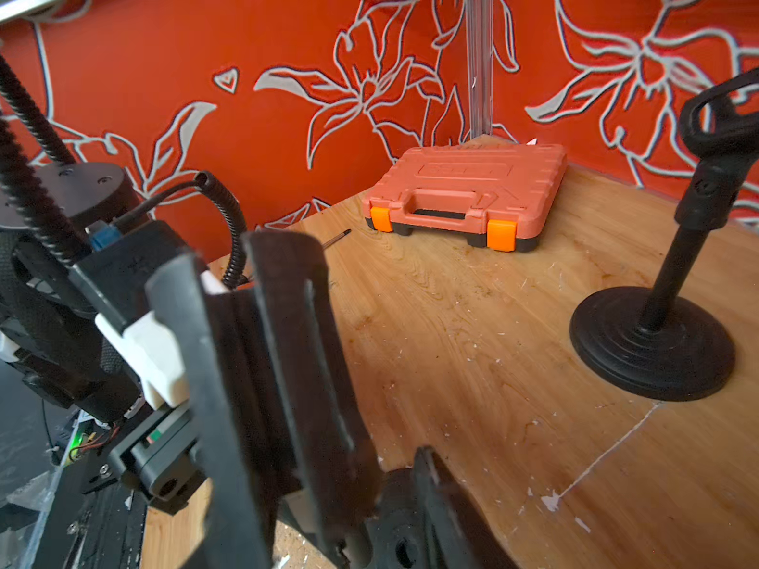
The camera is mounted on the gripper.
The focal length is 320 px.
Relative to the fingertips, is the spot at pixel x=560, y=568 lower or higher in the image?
lower
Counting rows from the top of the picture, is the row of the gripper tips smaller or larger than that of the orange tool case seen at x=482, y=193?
larger
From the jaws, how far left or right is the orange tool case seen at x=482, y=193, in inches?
right 7.2 in
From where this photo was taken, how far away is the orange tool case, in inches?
17.8 in
